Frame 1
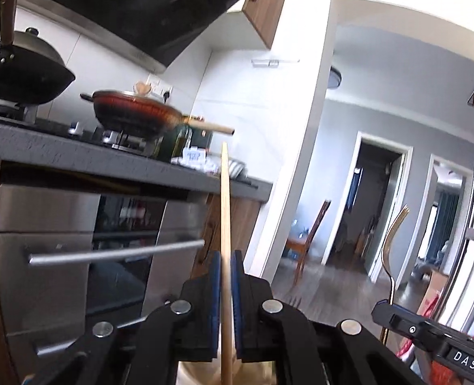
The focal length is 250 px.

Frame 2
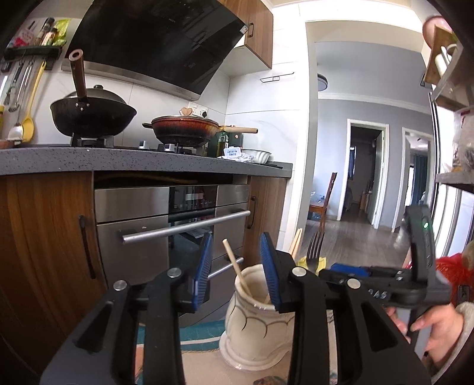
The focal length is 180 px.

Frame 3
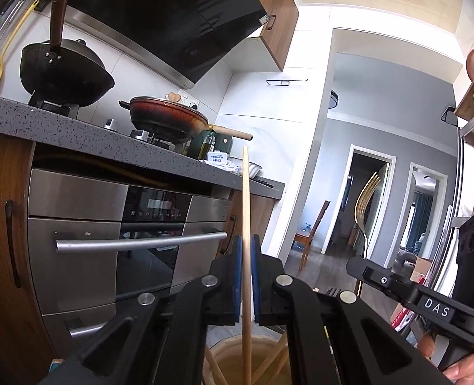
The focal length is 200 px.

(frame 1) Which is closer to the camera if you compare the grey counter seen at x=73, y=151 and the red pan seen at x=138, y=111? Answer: The grey counter is nearer the lens.
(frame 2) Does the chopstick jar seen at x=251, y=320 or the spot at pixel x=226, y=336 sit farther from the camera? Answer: The spot at pixel x=226, y=336, I'd say.
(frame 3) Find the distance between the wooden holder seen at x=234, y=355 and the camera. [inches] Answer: Roughly 4.6 inches from the viewpoint.
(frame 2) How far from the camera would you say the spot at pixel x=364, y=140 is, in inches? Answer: Approximately 146.1 inches.
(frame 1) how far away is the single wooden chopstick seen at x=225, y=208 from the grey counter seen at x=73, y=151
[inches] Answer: It's about 12.0 inches.
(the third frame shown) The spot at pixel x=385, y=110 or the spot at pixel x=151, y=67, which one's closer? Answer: The spot at pixel x=151, y=67 is closer.
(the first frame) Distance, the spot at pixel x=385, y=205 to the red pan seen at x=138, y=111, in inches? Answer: Around 169.3 inches, point to point.
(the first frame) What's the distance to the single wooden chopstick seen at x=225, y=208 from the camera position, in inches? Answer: Estimated at 5.9 inches.
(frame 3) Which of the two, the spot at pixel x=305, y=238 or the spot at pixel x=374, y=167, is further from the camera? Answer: The spot at pixel x=374, y=167 is deeper.
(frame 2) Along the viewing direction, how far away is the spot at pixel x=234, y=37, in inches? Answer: Around 31.9 inches.
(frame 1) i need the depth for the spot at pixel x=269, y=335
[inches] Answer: 2.8 inches.
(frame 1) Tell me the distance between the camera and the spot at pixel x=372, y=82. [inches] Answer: Its depth is about 110.9 inches.
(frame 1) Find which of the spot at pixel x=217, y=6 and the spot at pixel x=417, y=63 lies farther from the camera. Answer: The spot at pixel x=417, y=63, I'd say.
